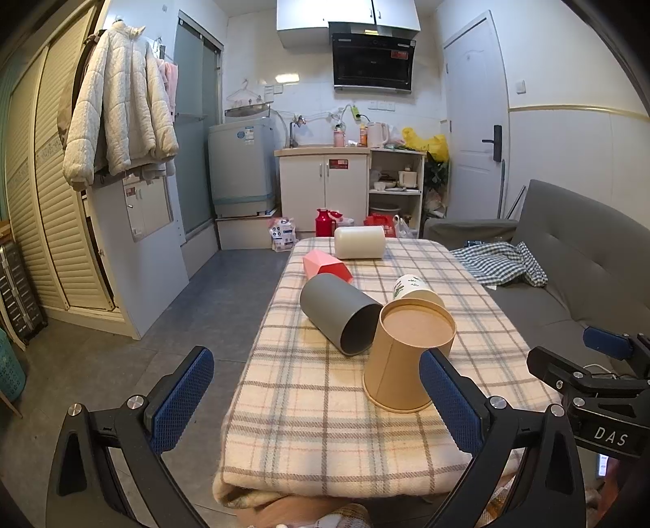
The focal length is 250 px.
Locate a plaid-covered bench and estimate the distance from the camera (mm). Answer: (325, 427), 208 millimeters
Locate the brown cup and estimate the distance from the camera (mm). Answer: (408, 358), 189 millimeters
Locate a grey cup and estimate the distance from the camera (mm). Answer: (339, 319), 270 millimeters
